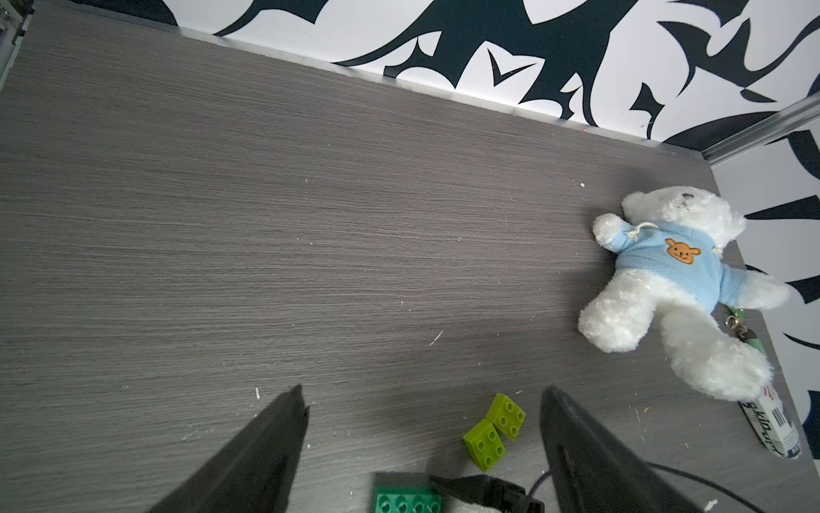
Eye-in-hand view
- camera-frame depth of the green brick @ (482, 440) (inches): 11.8
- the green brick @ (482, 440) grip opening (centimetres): 3.5
